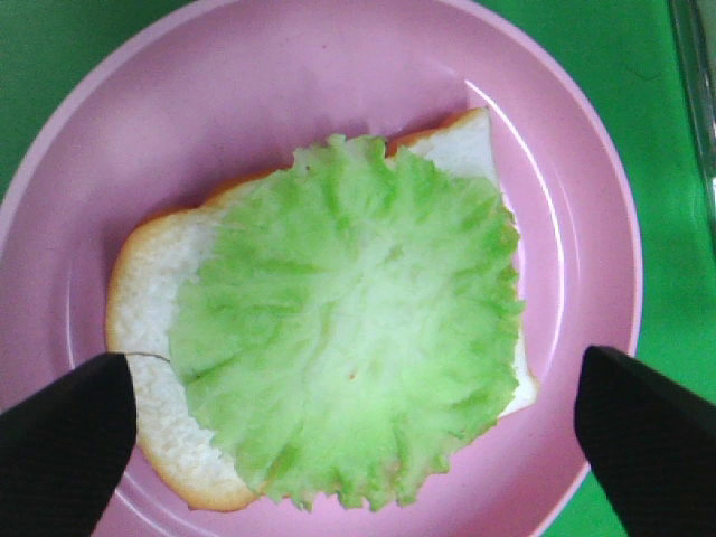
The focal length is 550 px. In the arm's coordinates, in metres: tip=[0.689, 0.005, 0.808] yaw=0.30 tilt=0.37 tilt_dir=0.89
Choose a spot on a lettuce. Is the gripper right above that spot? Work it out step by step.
Lettuce: pixel (347, 347)
Spot straight below the gripper: (301, 321)
Gap right in the image ≈ 0.015 m
Gap up in the image ≈ -0.009 m
Image right, in the arm's axes = (cos(yaw), sin(yaw)) = (cos(0.30), sin(0.30)) = (0.955, 0.296)
Image up, in the arm's axes = (-sin(yaw), cos(yaw)) = (-0.296, 0.955)
Move = gap right * image right + gap up * image up = 0.015 * (0.955, 0.296) + (-0.009) * (-0.296, 0.955) = (0.017, -0.004) m
Goal = tip + move = (0.689, 0.005) + (0.017, -0.004) = (0.706, 0.001) m
Length of the move = sqrt(0.017^2 + (-0.004)^2) = 0.017 m
Lined up (within 0.02 m)? 0.017 < 0.02, so yes
